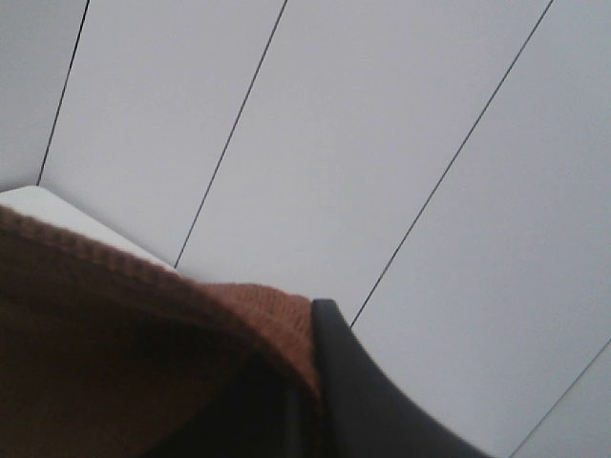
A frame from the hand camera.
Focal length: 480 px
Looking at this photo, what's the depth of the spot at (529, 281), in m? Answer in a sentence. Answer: It's roughly 0.820 m from the lens.
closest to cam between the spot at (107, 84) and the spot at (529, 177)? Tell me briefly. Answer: The spot at (529, 177), I think.
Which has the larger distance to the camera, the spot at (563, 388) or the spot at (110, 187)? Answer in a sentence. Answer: My answer is the spot at (110, 187).
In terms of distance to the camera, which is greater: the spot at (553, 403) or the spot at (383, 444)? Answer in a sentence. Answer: The farther one is the spot at (553, 403).
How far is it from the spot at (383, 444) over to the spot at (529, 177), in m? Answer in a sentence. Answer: That's roughly 0.791 m.
